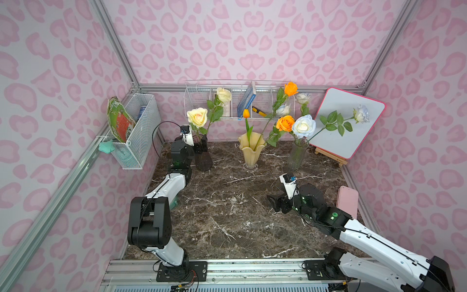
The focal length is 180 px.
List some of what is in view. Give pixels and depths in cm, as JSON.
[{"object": "yellow utility knife", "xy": [256, 109], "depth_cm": 99.8}]
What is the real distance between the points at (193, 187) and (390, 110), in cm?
104.2
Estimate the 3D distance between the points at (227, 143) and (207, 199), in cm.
41.6
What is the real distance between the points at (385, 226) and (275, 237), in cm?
54.3
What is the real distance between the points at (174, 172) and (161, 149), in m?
0.66
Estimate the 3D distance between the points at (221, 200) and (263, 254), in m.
0.32
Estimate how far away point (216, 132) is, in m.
1.23
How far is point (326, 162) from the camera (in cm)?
111.0
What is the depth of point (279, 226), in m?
0.87
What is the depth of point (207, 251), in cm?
80.2
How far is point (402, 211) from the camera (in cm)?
79.0
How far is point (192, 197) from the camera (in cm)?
97.1
